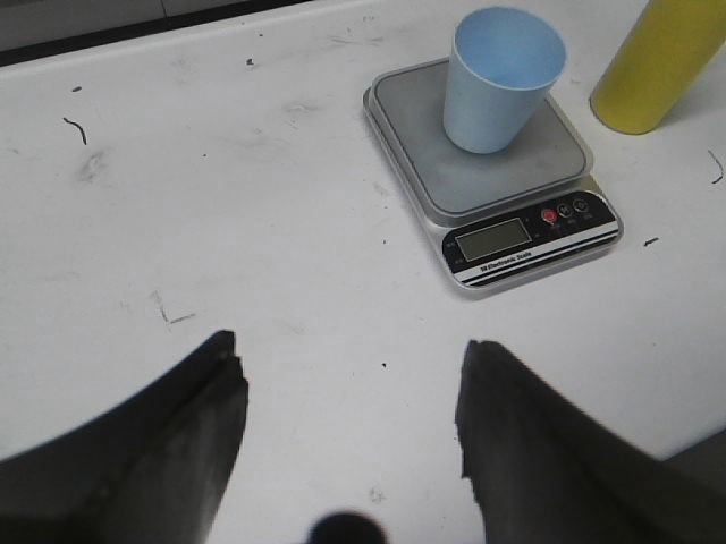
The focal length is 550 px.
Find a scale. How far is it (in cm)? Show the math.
Pixel: (517, 214)
Endpoints: (413, 203), (571, 125)
Apparent span = √((571 − 413)² + (203 − 125)²) = 176 px
Actual span ≈ 14.6 cm
Distance = focal length × actual span / apparent span = 550 × 14.6 / 176 = 45.6 cm
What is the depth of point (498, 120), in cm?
38.3
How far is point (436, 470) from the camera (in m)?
0.35
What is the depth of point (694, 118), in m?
0.52
